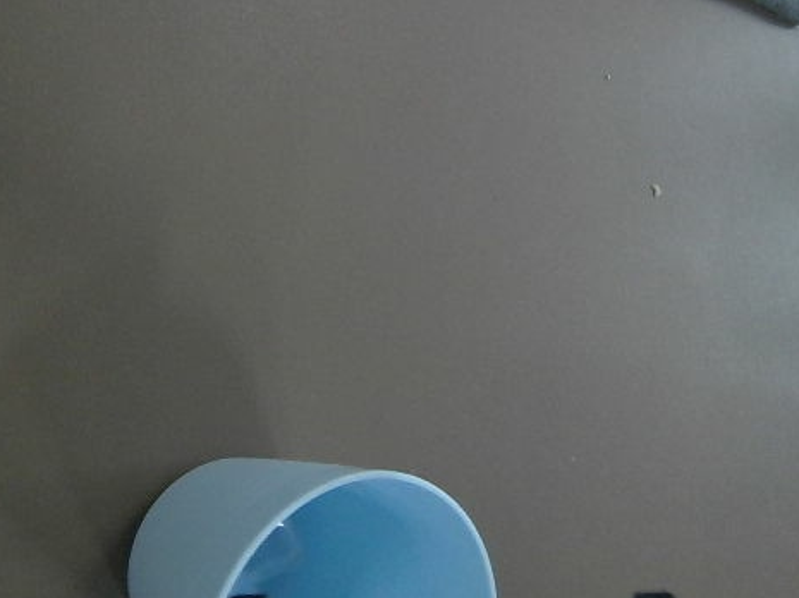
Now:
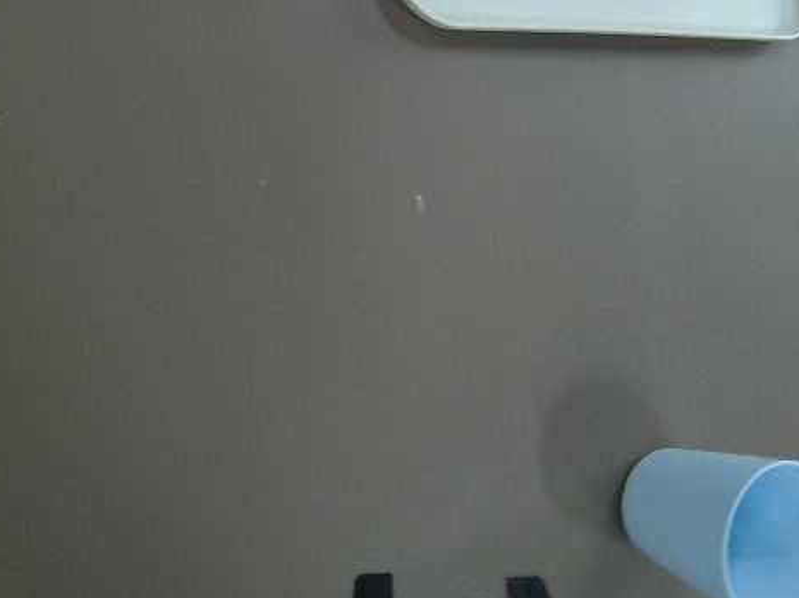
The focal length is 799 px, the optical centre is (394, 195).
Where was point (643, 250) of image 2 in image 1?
[316, 131]
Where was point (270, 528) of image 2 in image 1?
out of view
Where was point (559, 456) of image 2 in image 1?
[29, 412]
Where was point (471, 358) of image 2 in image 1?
out of view
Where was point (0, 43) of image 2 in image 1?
out of view
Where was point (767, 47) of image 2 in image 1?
out of view
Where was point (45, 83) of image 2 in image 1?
out of view
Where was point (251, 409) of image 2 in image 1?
out of view
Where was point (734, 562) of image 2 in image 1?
out of view
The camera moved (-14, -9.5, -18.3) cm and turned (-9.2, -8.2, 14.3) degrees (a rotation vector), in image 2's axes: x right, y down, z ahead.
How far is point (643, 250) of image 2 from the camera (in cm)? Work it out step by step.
Same point in image 1: (316, 131)
Lens distortion: small
Without the rotation = (316, 131) rotated by (9.2, 8.2, -14.3) degrees = (399, 8)
Shift in x = 399 - 643 = -244 px
Pixels from centre = 399 - 394 = 5 px
Depth = (focal length * move right - pixels from centre * move ahead) / shift = (799 * (-14) - 5 * (-18.3)) / (-244) = (-11186 - (-91.5)) / (-244) = -11094.5 / (-244) = 45.5 cm
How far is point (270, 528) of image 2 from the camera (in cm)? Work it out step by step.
Same point in image 1: out of view, so can't triangulate
Depth by eye: about 35.2 cm
